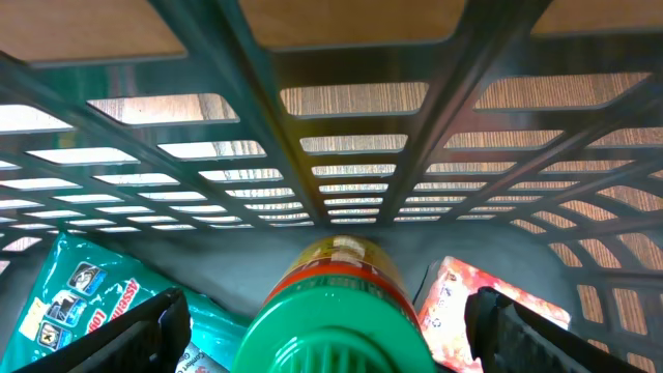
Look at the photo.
> Give me the depth of point <625, 247>. In cm, please. Roughly is fine. Don't use digits.
fourteen centimetres
> Find the distance between point <232, 115> and the camera. In cm, please. Roughly is fine. Don't use digits.
seven centimetres
> Which one is farther, camera-wise: point <20, 193> or point <111, 109>?
point <20, 193>
> Which is the far one, point <451, 108> or point <628, 284>?
point <628, 284>
> Work out how far point <266, 204> is from the camera's viewpoint. In cm, please. Roughly is fine. Don't use digits.
fifteen centimetres
